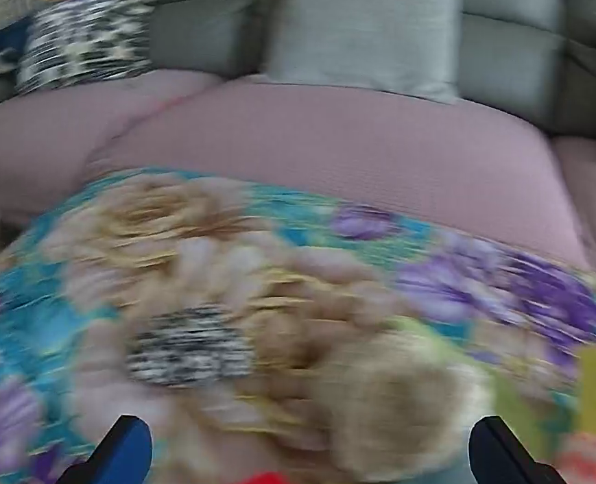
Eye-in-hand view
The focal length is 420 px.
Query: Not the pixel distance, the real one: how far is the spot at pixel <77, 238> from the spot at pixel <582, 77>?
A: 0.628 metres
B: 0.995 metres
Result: B
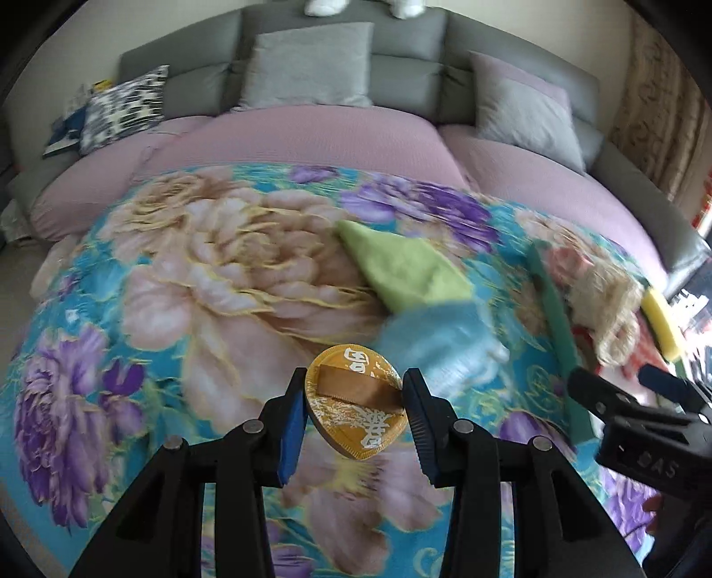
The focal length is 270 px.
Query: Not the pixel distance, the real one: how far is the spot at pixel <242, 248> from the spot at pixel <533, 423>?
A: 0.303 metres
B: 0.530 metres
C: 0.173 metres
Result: A
